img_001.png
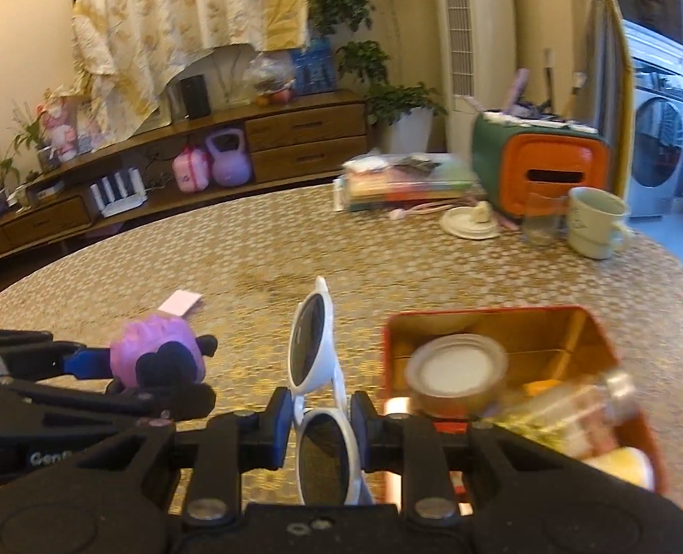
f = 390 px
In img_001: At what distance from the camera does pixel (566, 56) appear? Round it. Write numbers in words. One hundred nineteen centimetres
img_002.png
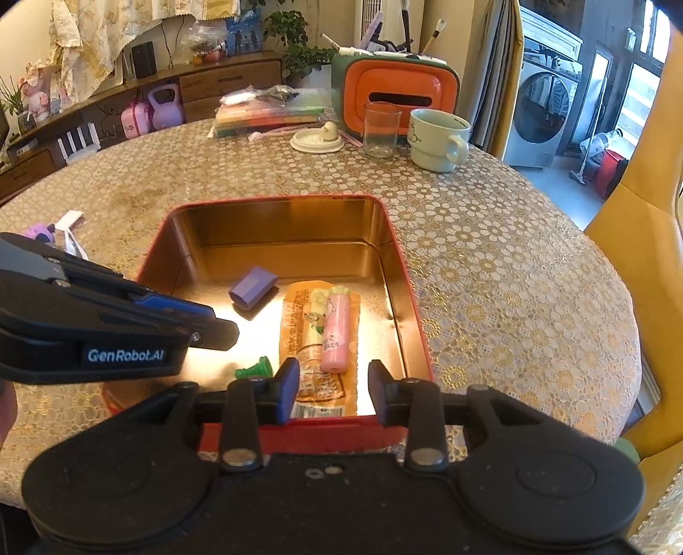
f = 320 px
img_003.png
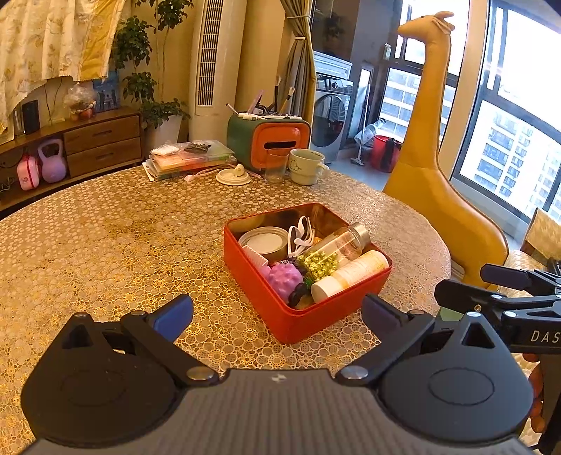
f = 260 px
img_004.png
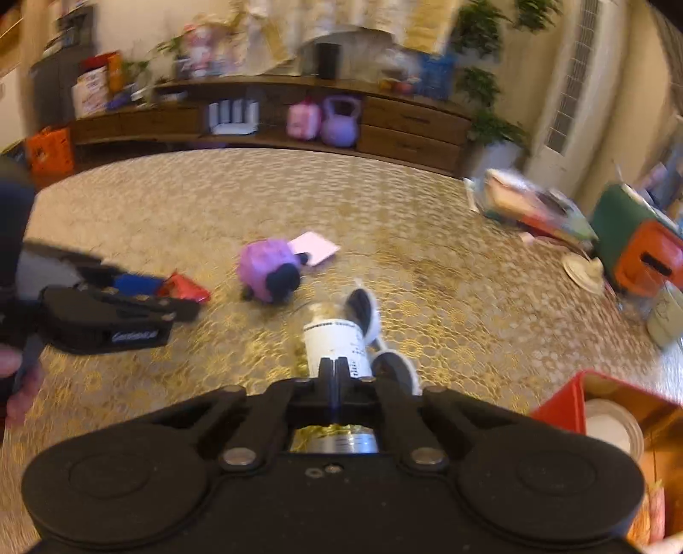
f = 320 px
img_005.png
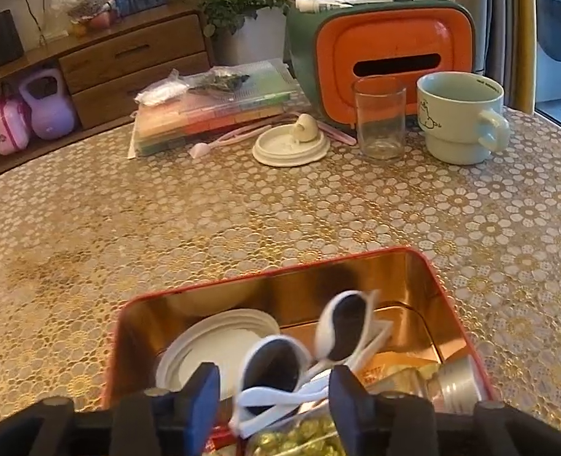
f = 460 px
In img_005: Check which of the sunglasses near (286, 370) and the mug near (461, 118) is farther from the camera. The mug
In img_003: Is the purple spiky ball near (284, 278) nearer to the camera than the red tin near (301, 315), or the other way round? The red tin
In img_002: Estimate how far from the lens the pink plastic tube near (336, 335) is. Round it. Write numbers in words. Nineteen centimetres
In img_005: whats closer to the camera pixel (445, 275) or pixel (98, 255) Pixel (445, 275)
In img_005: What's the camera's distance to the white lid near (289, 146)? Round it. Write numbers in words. Fifty centimetres
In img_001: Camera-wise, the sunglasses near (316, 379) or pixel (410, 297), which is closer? The sunglasses near (316, 379)
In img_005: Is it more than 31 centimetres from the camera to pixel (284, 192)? Yep
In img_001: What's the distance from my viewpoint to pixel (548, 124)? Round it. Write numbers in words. Forty-five centimetres
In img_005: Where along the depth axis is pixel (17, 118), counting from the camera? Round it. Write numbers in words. One hundred forty-five centimetres
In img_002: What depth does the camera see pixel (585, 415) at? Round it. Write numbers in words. Nineteen centimetres
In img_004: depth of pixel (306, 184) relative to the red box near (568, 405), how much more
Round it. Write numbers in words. Twenty-eight centimetres
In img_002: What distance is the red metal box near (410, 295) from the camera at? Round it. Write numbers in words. Nineteen centimetres
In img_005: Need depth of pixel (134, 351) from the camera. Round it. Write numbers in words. Twenty-five centimetres
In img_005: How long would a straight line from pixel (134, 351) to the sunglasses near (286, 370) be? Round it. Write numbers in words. Ten centimetres
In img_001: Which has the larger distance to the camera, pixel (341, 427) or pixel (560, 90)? Pixel (560, 90)
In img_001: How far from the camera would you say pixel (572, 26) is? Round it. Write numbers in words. One hundred eight centimetres
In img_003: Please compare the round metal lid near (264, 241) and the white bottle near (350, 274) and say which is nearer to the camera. The white bottle
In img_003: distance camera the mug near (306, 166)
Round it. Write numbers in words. Sixty-two centimetres
